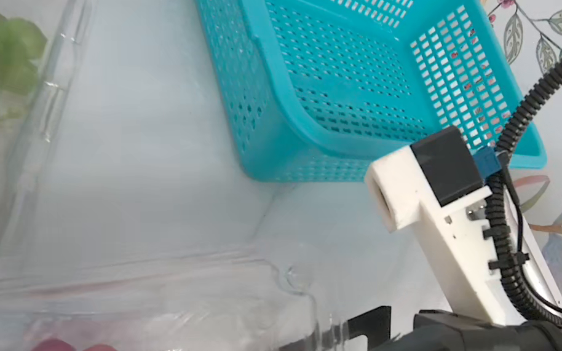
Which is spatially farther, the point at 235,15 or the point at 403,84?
the point at 403,84

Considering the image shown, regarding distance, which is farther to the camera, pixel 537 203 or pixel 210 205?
pixel 537 203

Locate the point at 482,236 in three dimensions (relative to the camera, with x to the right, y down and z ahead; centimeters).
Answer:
(8.9, 2.5, 16.7)

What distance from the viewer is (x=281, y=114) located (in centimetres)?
23.9

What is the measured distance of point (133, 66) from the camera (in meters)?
0.31

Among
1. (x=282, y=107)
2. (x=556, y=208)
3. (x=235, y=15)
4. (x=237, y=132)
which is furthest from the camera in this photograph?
(x=556, y=208)

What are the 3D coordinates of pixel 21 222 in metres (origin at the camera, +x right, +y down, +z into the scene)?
(-0.123, 0.024, 0.235)

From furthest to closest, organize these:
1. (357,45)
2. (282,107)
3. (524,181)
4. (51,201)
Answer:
(524,181) > (357,45) > (51,201) > (282,107)

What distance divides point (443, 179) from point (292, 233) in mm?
160

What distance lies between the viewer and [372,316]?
8.61 inches

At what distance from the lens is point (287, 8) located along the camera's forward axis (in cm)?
43.4

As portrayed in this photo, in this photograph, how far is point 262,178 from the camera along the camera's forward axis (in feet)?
1.01

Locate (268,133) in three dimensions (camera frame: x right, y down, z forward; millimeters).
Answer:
(-5, -23, 262)

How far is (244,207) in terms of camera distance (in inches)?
11.98

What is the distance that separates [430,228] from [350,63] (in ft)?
1.03

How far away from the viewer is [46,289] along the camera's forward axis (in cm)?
22.5

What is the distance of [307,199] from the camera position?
1.109 feet

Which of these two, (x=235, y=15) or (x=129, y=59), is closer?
(x=235, y=15)

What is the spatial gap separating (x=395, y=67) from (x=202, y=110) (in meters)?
0.28

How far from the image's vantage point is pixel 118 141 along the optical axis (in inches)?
11.09

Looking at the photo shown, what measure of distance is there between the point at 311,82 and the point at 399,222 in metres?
0.25

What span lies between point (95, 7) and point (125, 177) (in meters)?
0.12

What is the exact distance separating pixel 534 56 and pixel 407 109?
0.27 m
